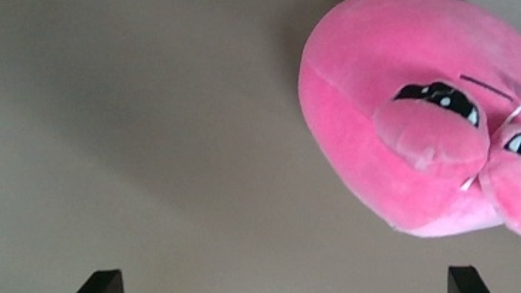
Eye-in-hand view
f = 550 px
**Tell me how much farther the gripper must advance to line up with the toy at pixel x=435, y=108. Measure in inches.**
3.9 in

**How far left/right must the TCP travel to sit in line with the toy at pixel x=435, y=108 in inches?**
2.5 in to the right

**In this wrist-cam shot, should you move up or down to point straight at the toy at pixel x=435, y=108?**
Up

